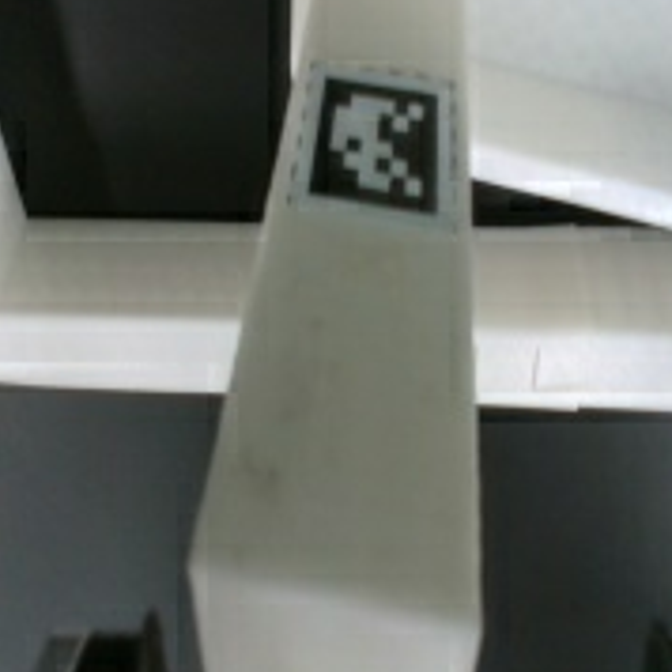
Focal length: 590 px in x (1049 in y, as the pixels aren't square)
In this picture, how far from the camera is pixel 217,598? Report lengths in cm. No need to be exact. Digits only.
6
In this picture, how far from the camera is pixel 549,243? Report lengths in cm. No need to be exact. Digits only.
21
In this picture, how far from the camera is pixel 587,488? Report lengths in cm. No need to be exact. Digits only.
26
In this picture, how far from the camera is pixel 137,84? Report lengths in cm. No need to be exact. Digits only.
20
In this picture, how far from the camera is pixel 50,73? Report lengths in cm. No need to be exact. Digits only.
20
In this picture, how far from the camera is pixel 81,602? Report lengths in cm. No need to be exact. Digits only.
34
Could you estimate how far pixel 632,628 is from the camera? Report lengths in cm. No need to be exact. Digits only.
30
